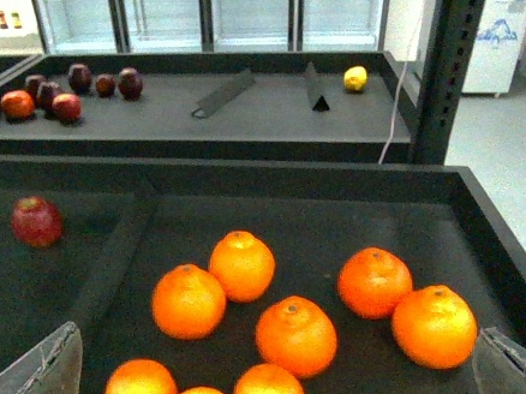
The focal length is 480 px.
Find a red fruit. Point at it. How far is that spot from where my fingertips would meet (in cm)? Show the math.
Where the fingertips would meet: pixel (275, 343), depth ≈ 10.0 cm
Red fruit: pixel (36, 219), depth ≈ 78.6 cm
Ahead = object depth − fingertip depth = 78.6 − 10.0 = 68.6 cm
Right of the fingertips ≈ -34.0 cm
Down from the fingertips ≈ -5.1 cm
Total distance = √(ahead² + right² + down²) = √(68.6² + (-34.0)² + (-5.1)²) = 76.7 cm
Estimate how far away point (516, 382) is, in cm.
8.5
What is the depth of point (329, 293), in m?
0.69
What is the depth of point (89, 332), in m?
0.61
